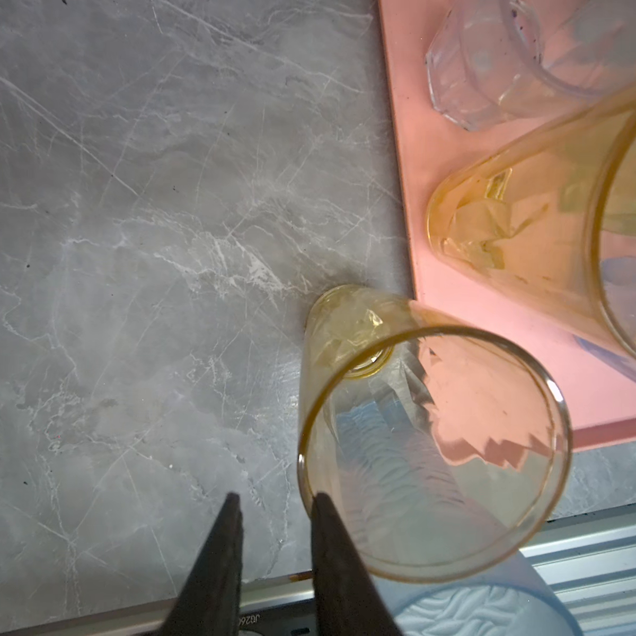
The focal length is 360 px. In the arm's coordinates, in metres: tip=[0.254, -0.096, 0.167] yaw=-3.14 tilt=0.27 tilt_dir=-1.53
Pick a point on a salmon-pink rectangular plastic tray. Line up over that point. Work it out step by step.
Salmon-pink rectangular plastic tray: pixel (617, 414)
Where the gripper would land: (282, 344)
Gap right in the picture ≈ 0.237 m
Gap up in the picture ≈ -0.048 m
Picture right, in the arm's axes = (cos(yaw), sin(yaw)) = (cos(-3.14), sin(-3.14)) = (-1.000, -0.002)
Picture up, in the arm's axes = (-sin(yaw), cos(yaw)) = (0.002, -1.000)
Move = gap right × picture right + gap up × picture up = 0.237 × (-1.000, -0.002) + (-0.048) × (0.002, -1.000) = (-0.237, 0.048) m
Goal = tip + move = (0.254, -0.096) + (-0.237, 0.048) = (0.017, -0.048) m
Length of the move = √((-0.237)² + 0.048²) = 0.242 m
Lined up before the move (within 0.02 m)? 0.242 ≥ 0.02, so no
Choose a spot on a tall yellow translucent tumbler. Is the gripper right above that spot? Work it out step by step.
Tall yellow translucent tumbler: pixel (582, 235)
Where the gripper would land: (282, 344)
Gap right in the picture ≈ 0.078 m
Gap up in the picture ≈ 0.068 m
Picture right, in the arm's axes = (cos(yaw), sin(yaw)) = (cos(-3.14), sin(-3.14)) = (-1.000, -0.002)
Picture up, in the arm's axes = (-sin(yaw), cos(yaw)) = (0.002, -1.000)
Move = gap right × picture right + gap up × picture up = 0.078 × (-1.000, -0.002) + 0.068 × (0.002, -1.000) = (-0.078, -0.068) m
Goal = tip + move = (0.254, -0.096) + (-0.078, -0.068) = (0.176, -0.164) m
Length of the move = √((-0.078)² + (-0.068)²) = 0.103 m
Lined up (within 0.02 m)? 0.103 ≥ 0.02, so no
